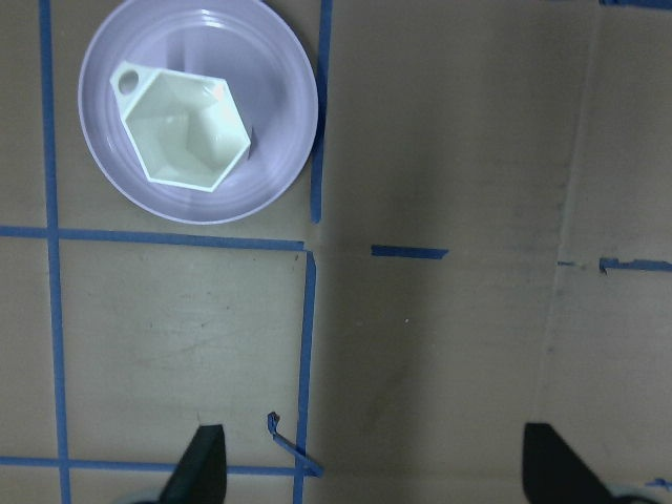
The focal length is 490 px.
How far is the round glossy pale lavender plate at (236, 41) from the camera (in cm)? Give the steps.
Actual span ≈ 19.9 cm
Edge pixels: (79, 111), (316, 111)
Span in pixels = 316 - 79 = 237 px
Depth = focal length × actual span / span in pixels = 490 × 19.9 / 237 = 41.1 cm
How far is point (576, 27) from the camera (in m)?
0.430
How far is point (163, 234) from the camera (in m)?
0.453
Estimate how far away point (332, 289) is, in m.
0.470
